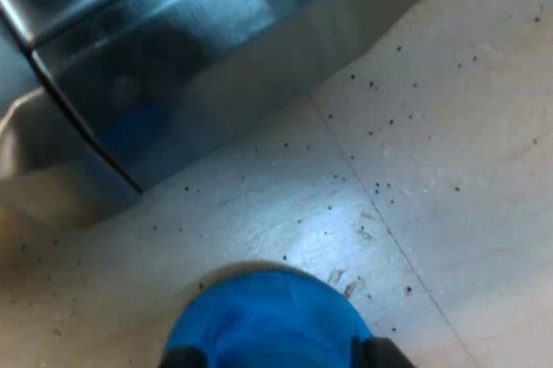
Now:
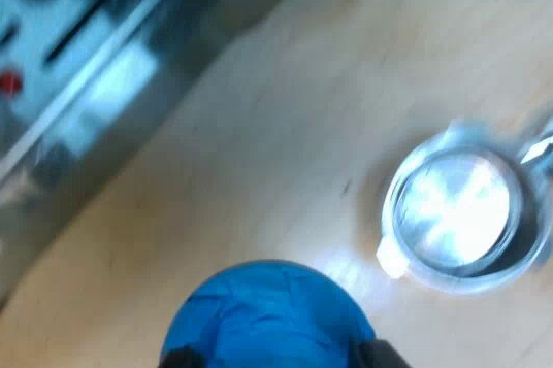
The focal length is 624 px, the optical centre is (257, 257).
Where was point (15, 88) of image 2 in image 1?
out of view
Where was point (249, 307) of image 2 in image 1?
moved
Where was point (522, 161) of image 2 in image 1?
out of view
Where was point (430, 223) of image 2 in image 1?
out of view
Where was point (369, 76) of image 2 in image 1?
out of view
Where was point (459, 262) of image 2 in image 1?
out of view
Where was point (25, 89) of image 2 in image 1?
out of view
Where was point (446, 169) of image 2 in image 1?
out of view
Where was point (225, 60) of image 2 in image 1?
out of view
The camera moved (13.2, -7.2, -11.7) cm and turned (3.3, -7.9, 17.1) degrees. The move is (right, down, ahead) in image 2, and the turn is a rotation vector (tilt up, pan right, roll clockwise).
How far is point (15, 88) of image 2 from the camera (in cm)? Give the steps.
Match in image 1: out of view, so can't triangulate
Depth: about 20.8 cm
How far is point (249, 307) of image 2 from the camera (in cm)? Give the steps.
Match in image 1: it moved, so can't triangulate
Depth: about 13.3 cm
